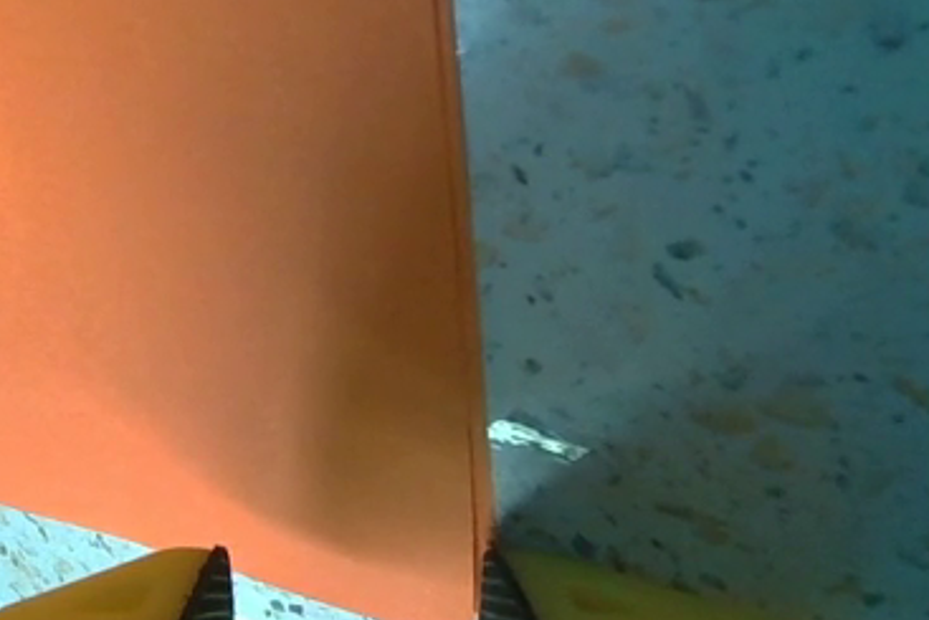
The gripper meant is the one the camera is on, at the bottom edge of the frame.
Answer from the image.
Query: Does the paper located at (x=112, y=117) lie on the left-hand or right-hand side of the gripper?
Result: Left.
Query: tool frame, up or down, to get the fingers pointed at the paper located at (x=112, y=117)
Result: Up.
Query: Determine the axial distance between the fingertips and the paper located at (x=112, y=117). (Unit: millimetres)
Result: 14 mm.
